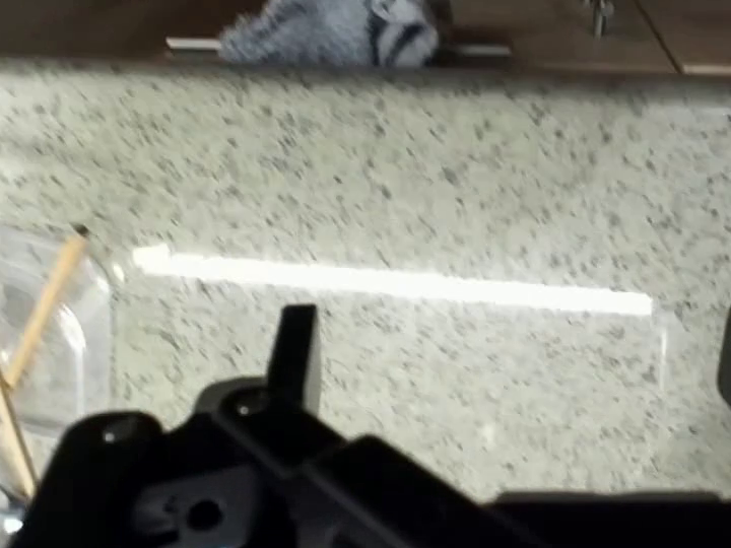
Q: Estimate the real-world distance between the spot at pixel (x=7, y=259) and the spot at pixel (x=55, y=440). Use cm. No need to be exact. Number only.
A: 15
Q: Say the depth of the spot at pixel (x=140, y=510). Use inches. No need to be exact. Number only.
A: 4
